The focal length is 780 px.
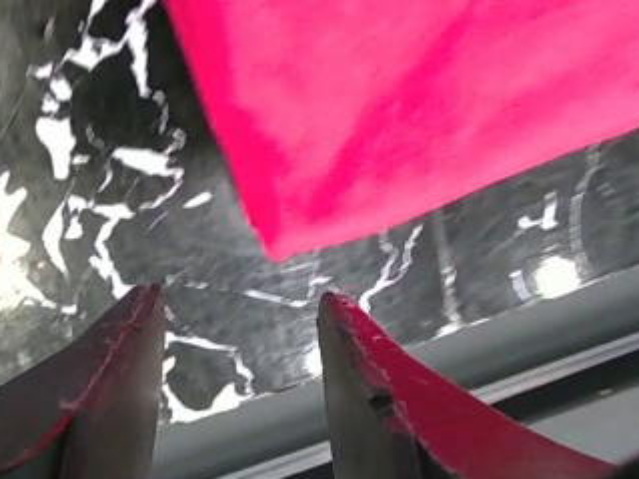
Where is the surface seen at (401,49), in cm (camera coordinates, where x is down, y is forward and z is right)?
(-4.2, 17.2, 1.8)

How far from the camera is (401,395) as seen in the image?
0.096 m

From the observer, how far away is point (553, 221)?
22.0 centimetres

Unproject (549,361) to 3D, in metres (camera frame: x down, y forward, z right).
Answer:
(0.039, 0.259, 0.073)

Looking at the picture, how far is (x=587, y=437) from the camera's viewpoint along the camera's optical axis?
261mm

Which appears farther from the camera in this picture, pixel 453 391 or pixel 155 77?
pixel 155 77

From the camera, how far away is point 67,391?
0.302 ft

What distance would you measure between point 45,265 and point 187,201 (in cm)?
3.8

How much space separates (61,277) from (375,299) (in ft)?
0.274

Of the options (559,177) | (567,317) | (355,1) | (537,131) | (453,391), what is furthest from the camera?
(567,317)

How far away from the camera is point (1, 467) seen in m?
0.063

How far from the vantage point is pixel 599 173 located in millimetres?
217

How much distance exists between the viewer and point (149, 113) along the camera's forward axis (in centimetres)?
17.4

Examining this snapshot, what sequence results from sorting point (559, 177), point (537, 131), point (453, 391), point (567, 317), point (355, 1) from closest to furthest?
point (453, 391), point (355, 1), point (537, 131), point (559, 177), point (567, 317)

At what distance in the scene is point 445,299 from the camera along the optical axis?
0.727 ft

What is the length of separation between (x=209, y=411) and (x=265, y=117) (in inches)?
3.52

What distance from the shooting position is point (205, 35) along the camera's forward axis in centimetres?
16.1

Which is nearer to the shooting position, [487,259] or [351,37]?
[351,37]

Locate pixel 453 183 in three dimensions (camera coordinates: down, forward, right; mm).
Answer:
(-13, 188, 31)

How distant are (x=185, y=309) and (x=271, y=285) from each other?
0.91 inches

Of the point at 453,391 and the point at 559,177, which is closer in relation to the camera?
the point at 453,391

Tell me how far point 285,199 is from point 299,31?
38 mm

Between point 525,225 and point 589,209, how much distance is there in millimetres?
19
